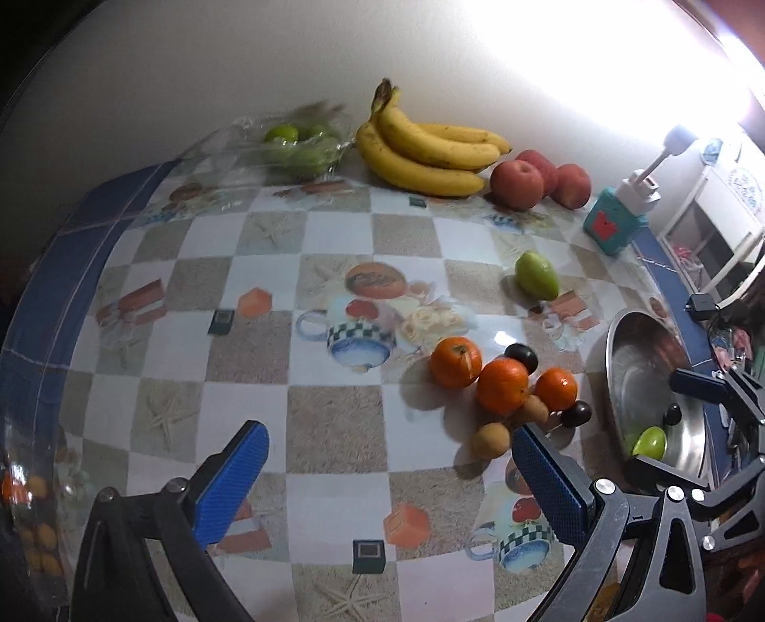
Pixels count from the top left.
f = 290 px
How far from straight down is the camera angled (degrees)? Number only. 34
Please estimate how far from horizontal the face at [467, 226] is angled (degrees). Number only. 0
